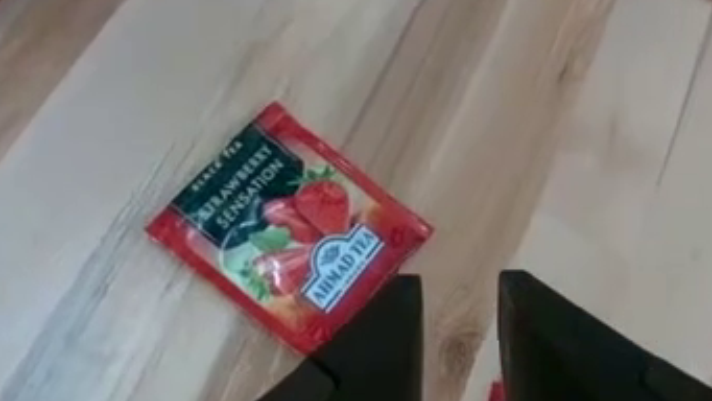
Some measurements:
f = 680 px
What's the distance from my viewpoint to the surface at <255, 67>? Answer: Around 0.259 m.
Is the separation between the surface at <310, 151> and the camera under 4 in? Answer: No.
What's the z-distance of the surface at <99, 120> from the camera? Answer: Depth: 0.243 m.
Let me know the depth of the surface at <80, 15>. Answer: Approximately 0.255 m.
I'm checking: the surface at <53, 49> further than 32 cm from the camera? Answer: No.
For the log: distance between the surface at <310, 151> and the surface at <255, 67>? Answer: Straight line: 0.040 m.
